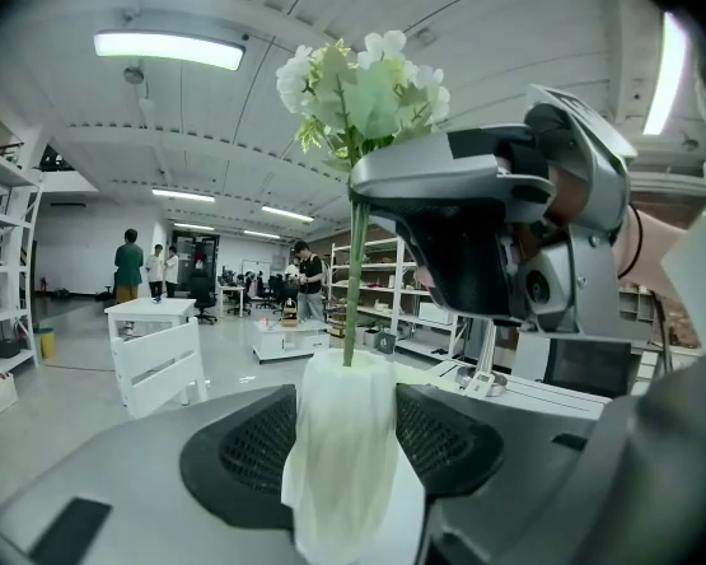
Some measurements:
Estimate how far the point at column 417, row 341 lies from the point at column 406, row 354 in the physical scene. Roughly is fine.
0.3 m.

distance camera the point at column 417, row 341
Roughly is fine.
3.0 m.

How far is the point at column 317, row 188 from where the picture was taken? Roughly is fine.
3.5 m.

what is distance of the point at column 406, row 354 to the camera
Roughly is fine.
2.8 m.

